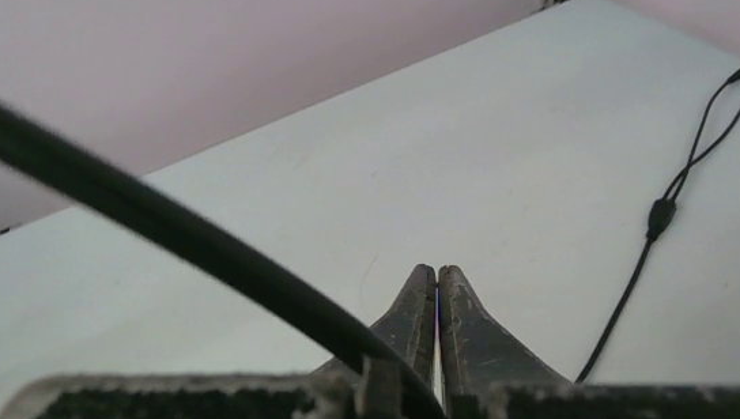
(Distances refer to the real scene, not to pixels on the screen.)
What distance separates the spot at pixel (108, 127) from the spot at pixel (514, 403)? Answer: 64cm
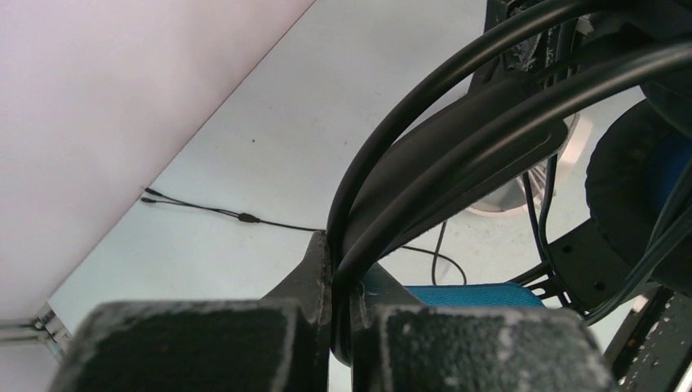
What distance separates the spot at pixel (69, 290) from the spot at pixel (501, 91)? Answer: 74cm
